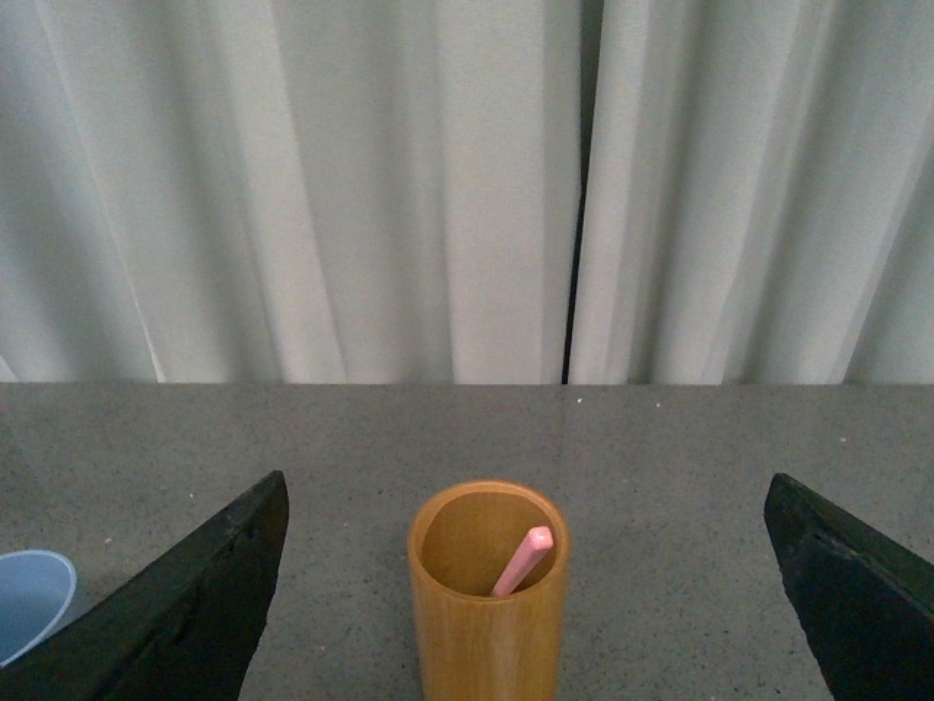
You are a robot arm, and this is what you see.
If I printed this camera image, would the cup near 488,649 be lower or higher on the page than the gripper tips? Lower.
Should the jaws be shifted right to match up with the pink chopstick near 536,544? Yep.
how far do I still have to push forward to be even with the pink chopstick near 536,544 ~0.061 m.
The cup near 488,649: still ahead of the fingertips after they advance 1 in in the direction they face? Yep.
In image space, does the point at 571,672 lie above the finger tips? Nope.
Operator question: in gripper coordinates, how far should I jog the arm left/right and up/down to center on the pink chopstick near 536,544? Right 0.015 m; down 0.081 m.
